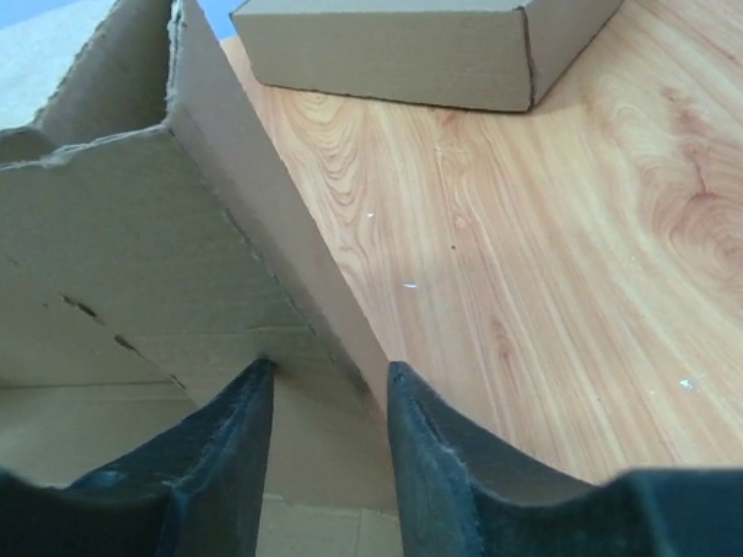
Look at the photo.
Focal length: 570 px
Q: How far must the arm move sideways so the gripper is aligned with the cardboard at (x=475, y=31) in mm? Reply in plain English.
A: The side-to-side move that centers the gripper on the cardboard at (x=475, y=31) is 87 mm right.
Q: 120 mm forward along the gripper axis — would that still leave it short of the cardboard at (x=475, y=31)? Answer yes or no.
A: yes
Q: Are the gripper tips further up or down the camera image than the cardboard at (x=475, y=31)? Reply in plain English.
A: The gripper tips are further down in the camera image.
